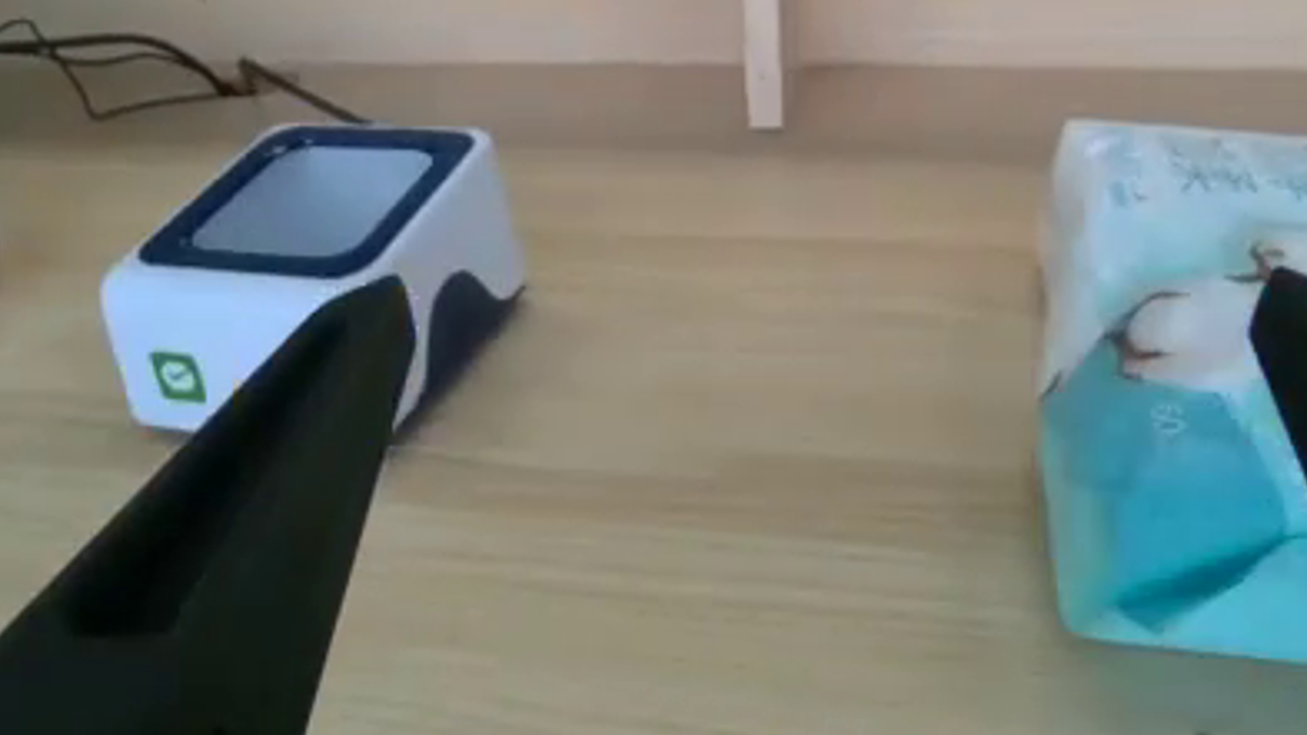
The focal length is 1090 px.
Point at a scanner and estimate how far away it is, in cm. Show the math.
Pixel: (317, 271)
Edge pixels: (104, 280), (523, 273)
Span in pixels = sqrt((523 - 104)^2 + (280 - 273)^2) = 419 px
Physical span: about 13.8 cm
Distance from the camera = focal length * physical span / span in pixels = 1090 * 13.8 / 419 = 35.9 cm
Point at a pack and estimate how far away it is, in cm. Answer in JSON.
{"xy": [1185, 450], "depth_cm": 23.6}
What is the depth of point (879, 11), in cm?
60.4
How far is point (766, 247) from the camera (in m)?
0.447
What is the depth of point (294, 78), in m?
0.686
